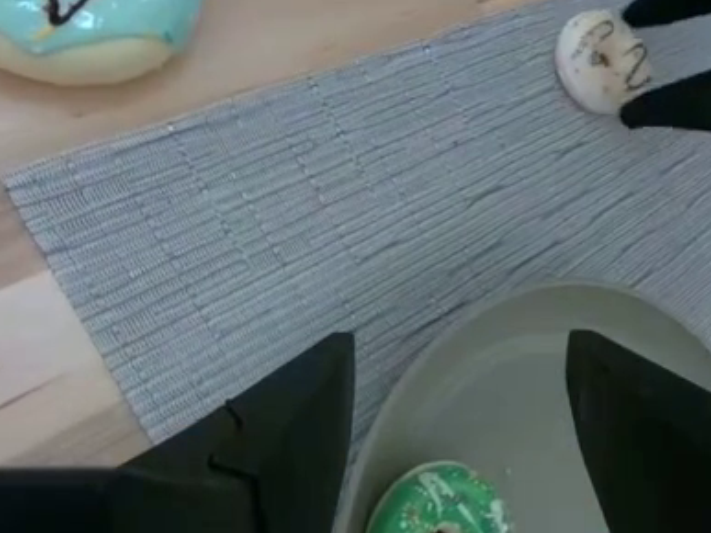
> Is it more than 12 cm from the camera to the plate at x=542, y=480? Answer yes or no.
Yes
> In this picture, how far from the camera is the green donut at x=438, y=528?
The green donut at x=438, y=528 appears at a camera distance of 18.7 cm.
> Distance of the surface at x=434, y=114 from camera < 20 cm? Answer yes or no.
No
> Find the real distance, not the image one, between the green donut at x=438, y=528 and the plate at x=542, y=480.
A string stretched from the green donut at x=438, y=528 to the plate at x=542, y=480 would measure 5.6 cm.
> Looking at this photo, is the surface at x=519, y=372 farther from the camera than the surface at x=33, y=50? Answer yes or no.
Yes
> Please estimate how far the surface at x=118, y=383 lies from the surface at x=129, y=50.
The surface at x=118, y=383 and the surface at x=129, y=50 sit about 9.8 cm from each other.
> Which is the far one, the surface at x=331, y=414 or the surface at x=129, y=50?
Checking the surface at x=331, y=414 against the surface at x=129, y=50, the farther from the camera turns out to be the surface at x=129, y=50.
